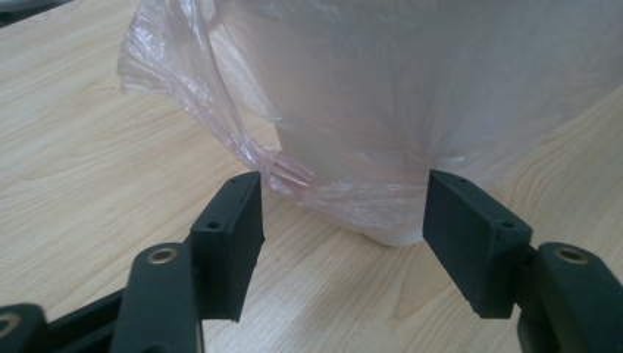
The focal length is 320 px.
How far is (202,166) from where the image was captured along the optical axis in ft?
0.724

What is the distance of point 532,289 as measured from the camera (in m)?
0.066

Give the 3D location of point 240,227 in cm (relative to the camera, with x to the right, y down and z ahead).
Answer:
(-1.7, 1.3, 7.9)

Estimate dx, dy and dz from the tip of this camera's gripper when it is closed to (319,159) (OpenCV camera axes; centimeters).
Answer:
(-0.7, -1.4, 3.9)

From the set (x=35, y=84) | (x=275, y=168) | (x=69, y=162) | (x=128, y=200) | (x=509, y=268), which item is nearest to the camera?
(x=509, y=268)

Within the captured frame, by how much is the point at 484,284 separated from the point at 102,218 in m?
0.216

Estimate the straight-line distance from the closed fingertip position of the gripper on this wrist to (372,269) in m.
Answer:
0.081

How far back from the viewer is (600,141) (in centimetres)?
21.3

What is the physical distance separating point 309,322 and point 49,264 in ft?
0.519

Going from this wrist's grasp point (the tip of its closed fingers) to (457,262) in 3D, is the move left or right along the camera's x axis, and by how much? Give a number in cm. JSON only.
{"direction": "right", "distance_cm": 2.9}

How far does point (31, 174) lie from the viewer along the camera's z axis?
22.5 centimetres

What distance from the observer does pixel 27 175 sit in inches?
8.86

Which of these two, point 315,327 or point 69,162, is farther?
point 69,162

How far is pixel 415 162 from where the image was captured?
129 mm

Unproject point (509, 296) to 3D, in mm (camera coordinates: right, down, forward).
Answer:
(47, 28, 74)

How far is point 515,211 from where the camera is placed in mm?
189

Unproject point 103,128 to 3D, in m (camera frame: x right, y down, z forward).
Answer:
(-0.162, -0.037, 0.247)

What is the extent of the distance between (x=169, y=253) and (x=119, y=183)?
0.181 meters

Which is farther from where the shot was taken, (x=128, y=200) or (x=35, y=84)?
(x=35, y=84)

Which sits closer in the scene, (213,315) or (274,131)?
(213,315)

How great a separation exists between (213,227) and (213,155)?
16.2 centimetres

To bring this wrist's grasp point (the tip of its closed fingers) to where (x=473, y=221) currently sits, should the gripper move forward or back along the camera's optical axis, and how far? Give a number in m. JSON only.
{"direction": "back", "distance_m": 0.034}

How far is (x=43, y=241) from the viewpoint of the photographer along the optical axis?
19.5cm

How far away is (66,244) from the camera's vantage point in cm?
19.4

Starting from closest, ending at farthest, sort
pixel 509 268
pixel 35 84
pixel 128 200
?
pixel 509 268
pixel 128 200
pixel 35 84

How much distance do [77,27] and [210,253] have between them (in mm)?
385

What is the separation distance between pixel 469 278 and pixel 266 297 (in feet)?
0.386
